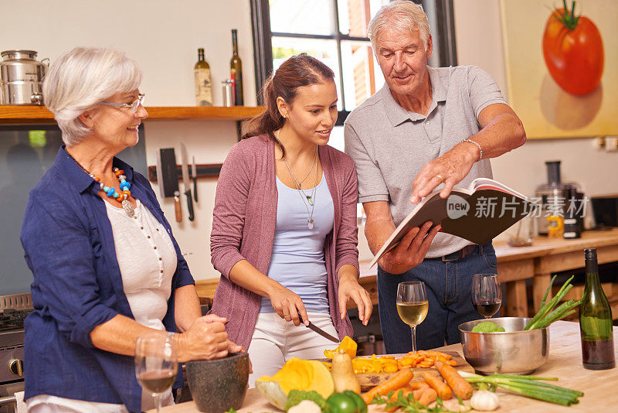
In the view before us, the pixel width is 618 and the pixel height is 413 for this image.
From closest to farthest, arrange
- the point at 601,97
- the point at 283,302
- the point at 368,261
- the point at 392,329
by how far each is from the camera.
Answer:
1. the point at 283,302
2. the point at 392,329
3. the point at 368,261
4. the point at 601,97

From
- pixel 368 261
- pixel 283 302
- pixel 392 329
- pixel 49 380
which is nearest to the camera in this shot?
pixel 49 380

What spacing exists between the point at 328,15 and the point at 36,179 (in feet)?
6.09

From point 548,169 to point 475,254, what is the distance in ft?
7.78

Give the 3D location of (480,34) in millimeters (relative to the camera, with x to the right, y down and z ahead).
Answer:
(1075, -1080, 3938)

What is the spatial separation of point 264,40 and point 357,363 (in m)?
2.20

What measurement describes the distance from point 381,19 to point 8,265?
188 cm

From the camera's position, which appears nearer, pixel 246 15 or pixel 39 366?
pixel 39 366

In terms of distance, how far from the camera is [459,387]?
1188 mm

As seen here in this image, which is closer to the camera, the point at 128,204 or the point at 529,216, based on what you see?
the point at 128,204

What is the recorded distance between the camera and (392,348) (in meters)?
2.10

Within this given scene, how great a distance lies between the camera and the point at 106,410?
4.48ft

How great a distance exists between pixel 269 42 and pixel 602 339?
2357mm

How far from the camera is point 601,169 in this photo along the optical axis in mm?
4461

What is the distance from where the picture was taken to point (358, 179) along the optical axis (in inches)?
79.7

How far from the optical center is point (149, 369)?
105cm

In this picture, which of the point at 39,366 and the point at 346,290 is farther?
the point at 346,290

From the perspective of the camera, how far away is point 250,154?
1.83 m

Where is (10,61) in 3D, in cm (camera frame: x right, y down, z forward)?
(-115, -56, 241)

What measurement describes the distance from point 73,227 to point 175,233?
5.53 ft

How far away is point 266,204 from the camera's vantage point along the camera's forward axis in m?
1.79

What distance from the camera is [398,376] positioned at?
1235mm

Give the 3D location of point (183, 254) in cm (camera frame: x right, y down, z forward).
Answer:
(-59, 23, 297)
